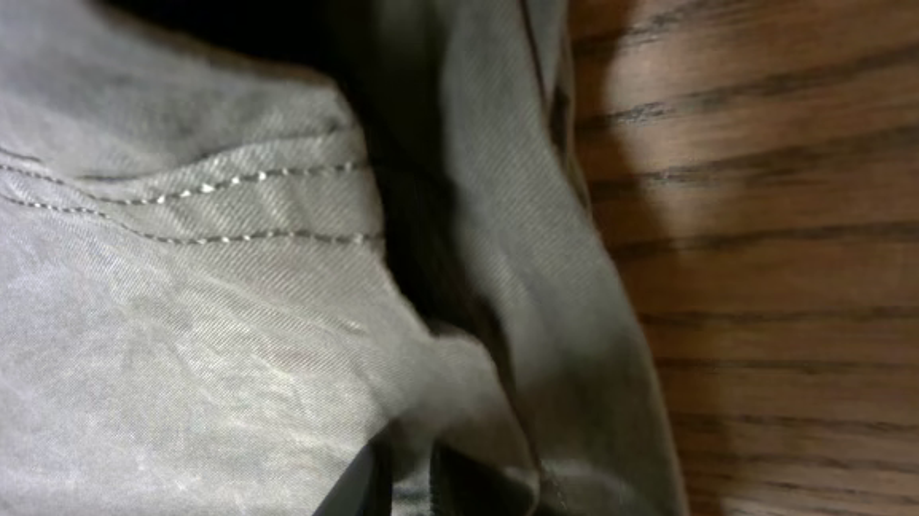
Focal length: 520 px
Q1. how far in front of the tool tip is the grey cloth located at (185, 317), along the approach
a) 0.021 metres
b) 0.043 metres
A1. a) 0.021 metres

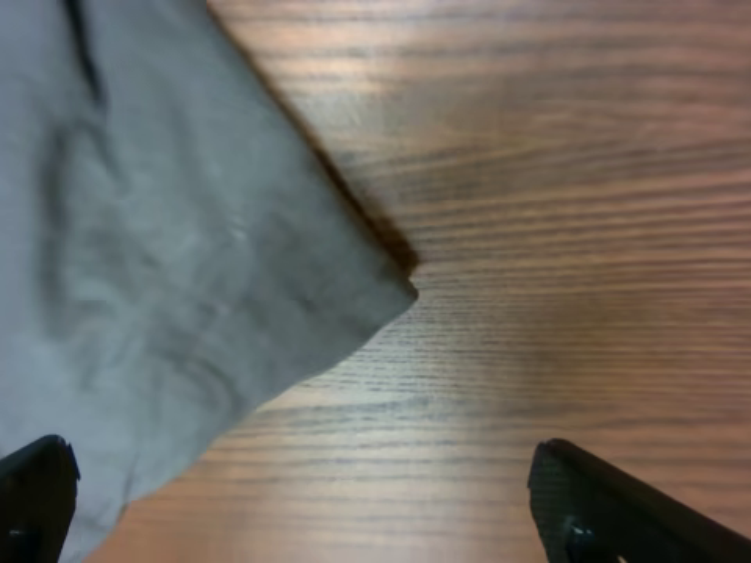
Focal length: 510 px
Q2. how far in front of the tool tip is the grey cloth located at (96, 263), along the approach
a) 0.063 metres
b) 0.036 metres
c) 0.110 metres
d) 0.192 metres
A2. c) 0.110 metres

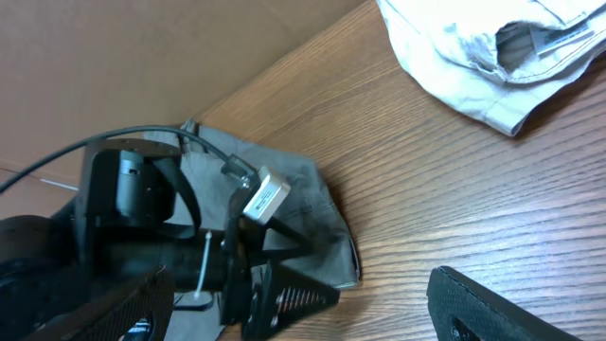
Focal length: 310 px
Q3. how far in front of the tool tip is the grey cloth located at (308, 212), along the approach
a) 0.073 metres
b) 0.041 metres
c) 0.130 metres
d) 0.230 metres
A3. d) 0.230 metres

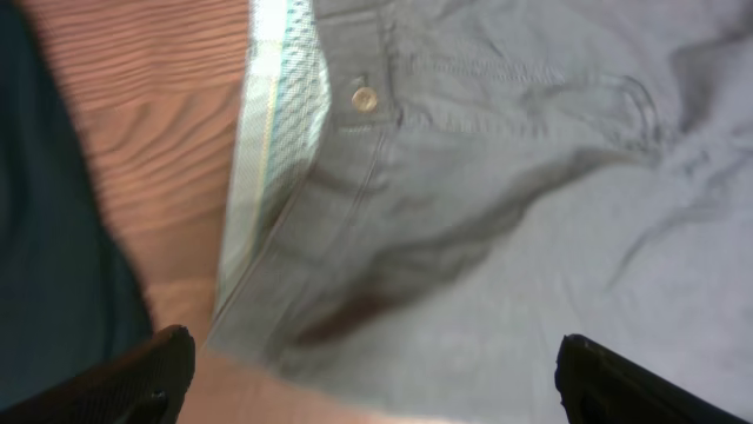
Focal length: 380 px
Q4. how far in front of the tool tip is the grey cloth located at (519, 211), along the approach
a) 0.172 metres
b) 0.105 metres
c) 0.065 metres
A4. a) 0.172 metres

